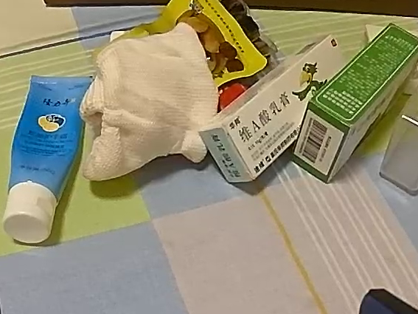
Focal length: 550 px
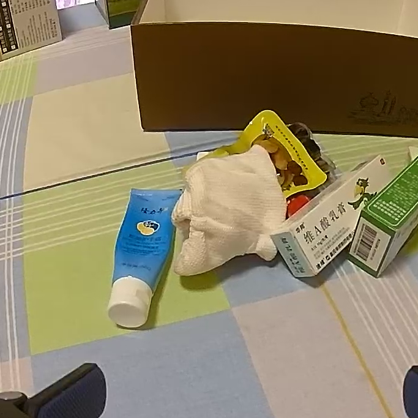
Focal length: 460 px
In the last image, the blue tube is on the left.
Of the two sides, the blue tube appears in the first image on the left.
